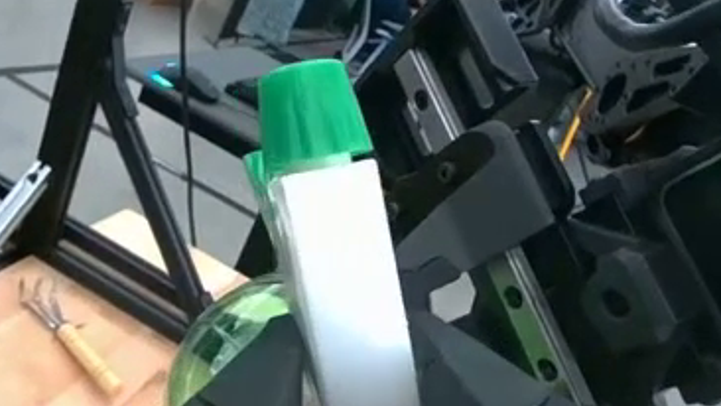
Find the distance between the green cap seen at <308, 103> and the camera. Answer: 9.9 cm
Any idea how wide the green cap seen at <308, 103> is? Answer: 1.5 cm
